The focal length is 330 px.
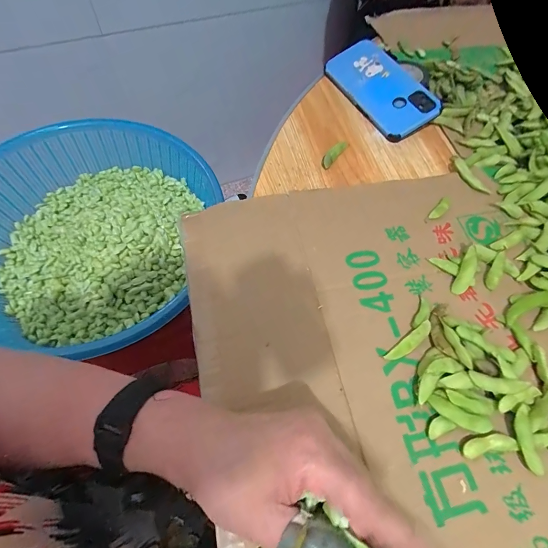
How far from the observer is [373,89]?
44.4 centimetres

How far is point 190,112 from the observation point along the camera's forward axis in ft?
3.955

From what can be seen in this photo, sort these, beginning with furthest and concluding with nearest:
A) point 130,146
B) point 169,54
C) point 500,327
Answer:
1. point 169,54
2. point 130,146
3. point 500,327

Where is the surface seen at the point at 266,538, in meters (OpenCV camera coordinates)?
(-0.004, 0.140, 0.177)

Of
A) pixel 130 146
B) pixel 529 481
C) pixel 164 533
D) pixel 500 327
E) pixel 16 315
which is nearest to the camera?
pixel 529 481

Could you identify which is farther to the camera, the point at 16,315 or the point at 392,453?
the point at 16,315

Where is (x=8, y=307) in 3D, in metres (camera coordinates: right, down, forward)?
(-0.405, 0.051, 0.509)

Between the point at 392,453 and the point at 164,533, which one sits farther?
the point at 164,533

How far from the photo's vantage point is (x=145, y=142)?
579 mm

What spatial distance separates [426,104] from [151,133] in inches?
16.87

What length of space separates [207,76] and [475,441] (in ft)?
3.673

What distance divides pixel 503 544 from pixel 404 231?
10.48 inches

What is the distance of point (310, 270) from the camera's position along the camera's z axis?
1.076ft

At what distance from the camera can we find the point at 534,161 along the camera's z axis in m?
0.382

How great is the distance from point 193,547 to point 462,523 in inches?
13.98

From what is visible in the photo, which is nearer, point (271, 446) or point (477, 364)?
point (271, 446)

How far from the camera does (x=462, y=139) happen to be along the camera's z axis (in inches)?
16.67

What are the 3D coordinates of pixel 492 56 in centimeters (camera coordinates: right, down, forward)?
(33.2, -33.1, 50.7)

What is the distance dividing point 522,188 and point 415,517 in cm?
35.1

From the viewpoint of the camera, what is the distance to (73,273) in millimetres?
486

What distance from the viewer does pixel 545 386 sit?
28.5 cm

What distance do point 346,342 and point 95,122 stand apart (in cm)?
55.1

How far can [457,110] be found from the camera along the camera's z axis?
1.445 feet
